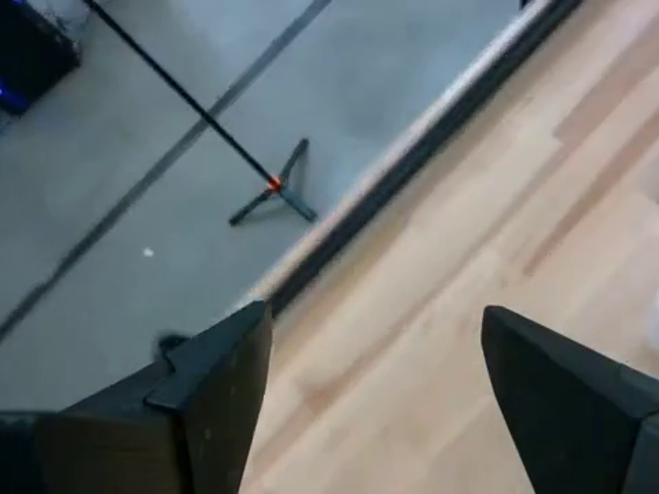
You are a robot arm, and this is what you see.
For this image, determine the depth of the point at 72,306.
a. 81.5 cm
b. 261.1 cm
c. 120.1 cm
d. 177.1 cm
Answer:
d
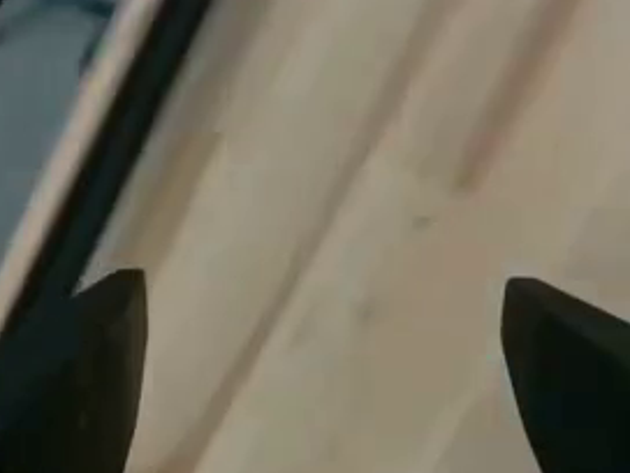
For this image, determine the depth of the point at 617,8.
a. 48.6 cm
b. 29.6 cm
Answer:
b
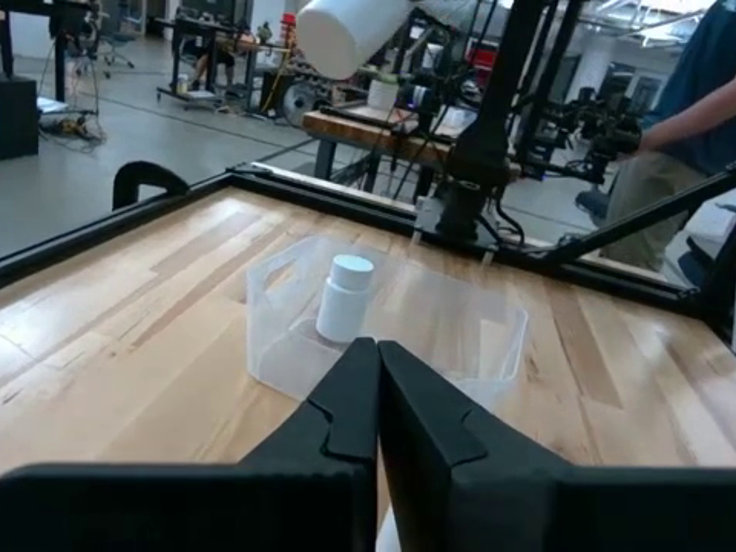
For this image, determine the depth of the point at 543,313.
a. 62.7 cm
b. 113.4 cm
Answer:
a
